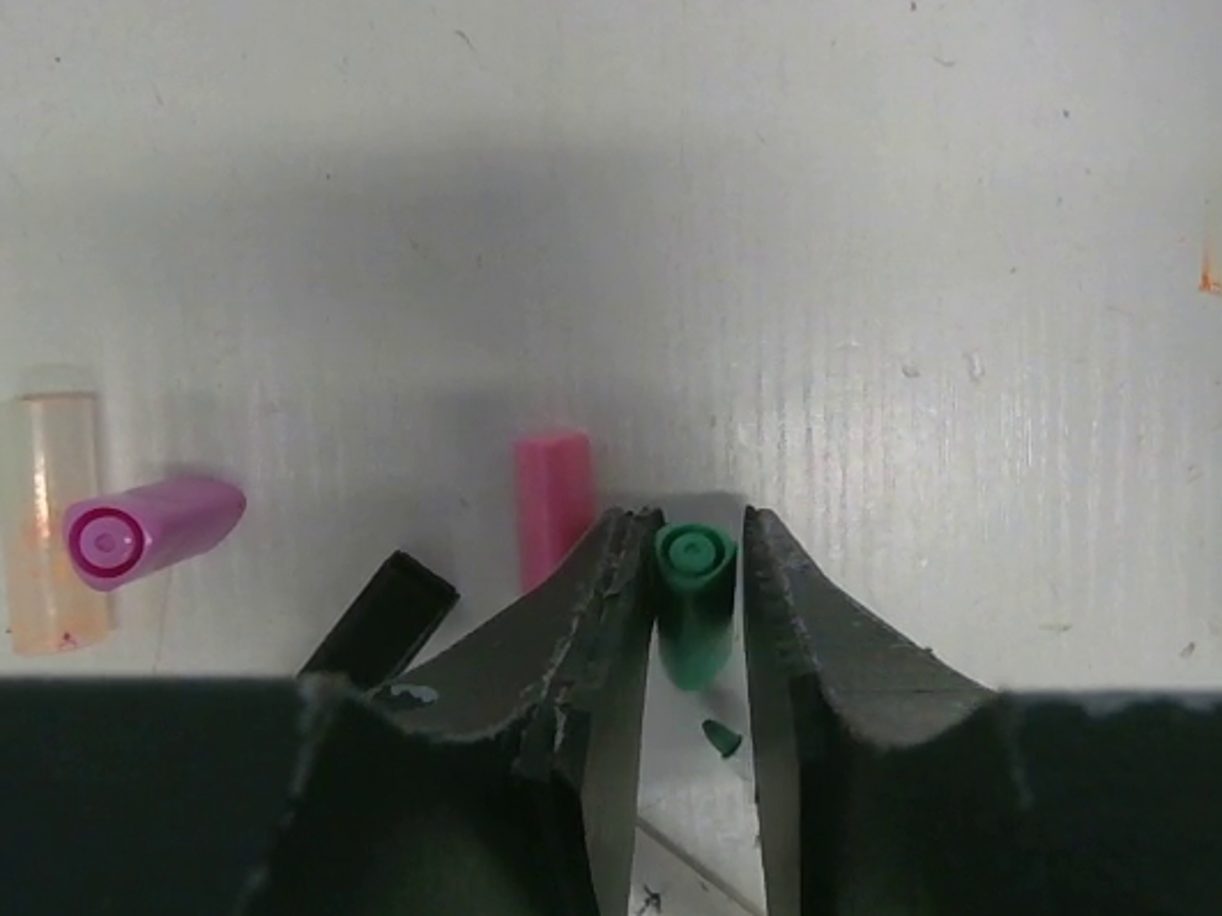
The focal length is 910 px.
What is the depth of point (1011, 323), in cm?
16.1
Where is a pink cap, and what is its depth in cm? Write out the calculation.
Location: (125, 537)
Opposite edges: (141, 487), (172, 564)
Size in pixels = √((172 − 141)² + (564 − 487)²) = 83 px
True size ≈ 1.1 cm
Depth = focal length × true size ÷ size in pixels = 910 × 1.1 ÷ 83 = 12.1 cm
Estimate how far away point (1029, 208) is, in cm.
16.0
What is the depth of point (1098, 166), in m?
0.162
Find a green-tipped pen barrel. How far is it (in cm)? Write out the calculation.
Location: (691, 551)
Opposite edges: (659, 607), (732, 607)
Size in pixels = 732 − 659 = 73 px
True size ≈ 1.1 cm
Depth = focal length × true size ÷ size in pixels = 910 × 1.1 ÷ 73 = 13.7 cm
